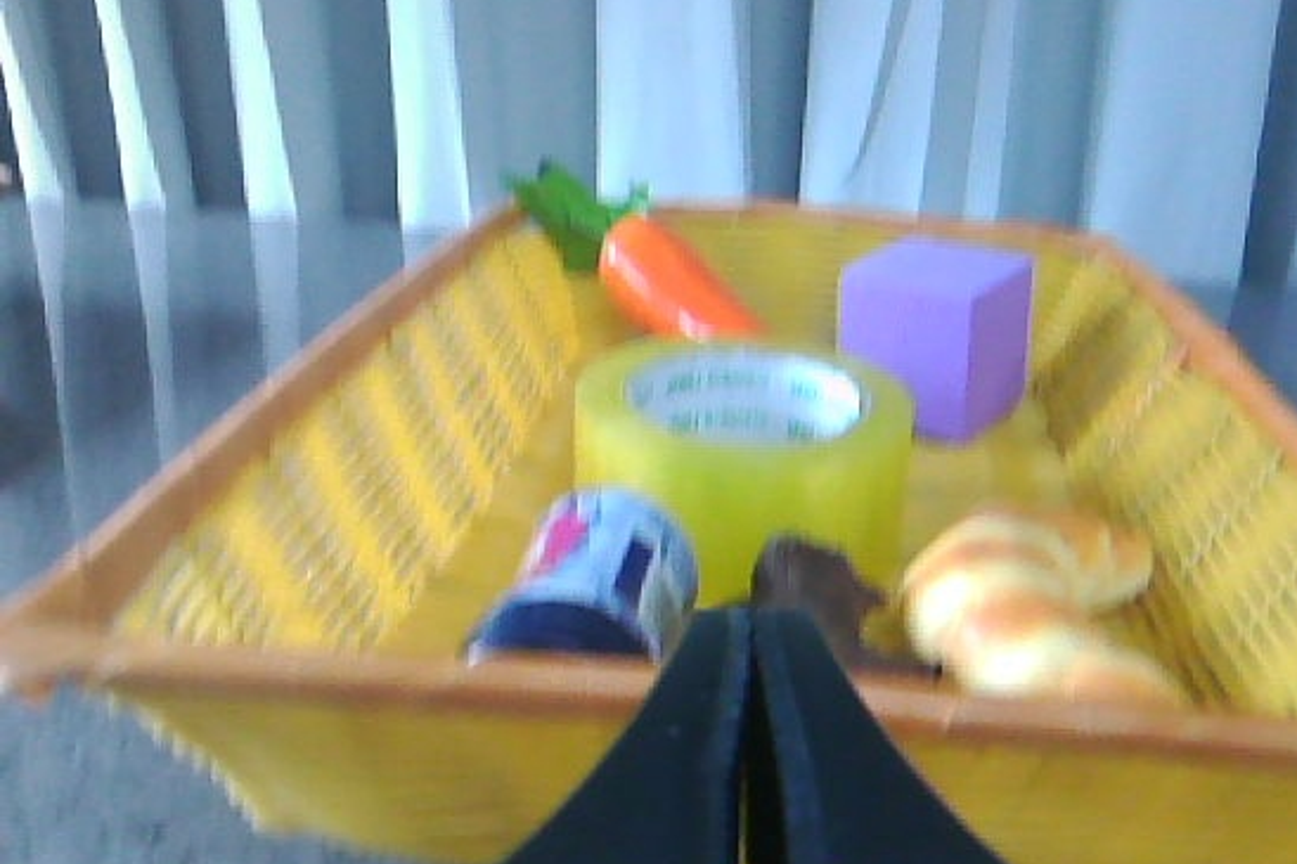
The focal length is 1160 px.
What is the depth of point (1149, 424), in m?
0.416
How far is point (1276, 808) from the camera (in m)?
0.222
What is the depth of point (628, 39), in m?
0.740
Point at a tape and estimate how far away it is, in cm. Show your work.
Location: (744, 450)
Opposite edges: (577, 466), (903, 483)
Apparent span = sqrt((903 - 577)^2 + (483 - 466)^2) = 326 px
True span ≈ 10.4 cm
Distance = focal length * true span / apparent span = 1160 * 10.4 / 326 = 37.0 cm
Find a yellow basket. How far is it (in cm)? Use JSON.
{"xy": [280, 602], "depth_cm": 28.6}
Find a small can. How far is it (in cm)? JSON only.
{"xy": [607, 581], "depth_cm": 27.1}
